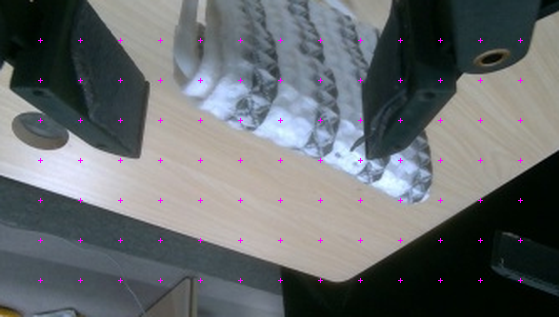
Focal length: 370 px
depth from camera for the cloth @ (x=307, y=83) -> Approximately 6.4 inches.
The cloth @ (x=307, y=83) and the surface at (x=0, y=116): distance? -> Approximately 13.5 inches.
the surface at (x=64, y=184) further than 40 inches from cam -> No.
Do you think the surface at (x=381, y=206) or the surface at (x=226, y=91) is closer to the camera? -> The surface at (x=226, y=91).
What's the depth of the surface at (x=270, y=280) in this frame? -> Approximately 74.7 inches.
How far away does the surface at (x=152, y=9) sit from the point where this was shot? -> Approximately 12.0 inches.
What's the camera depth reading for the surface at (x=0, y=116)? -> Approximately 14.1 inches.
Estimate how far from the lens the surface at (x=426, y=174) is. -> Approximately 7.7 inches.
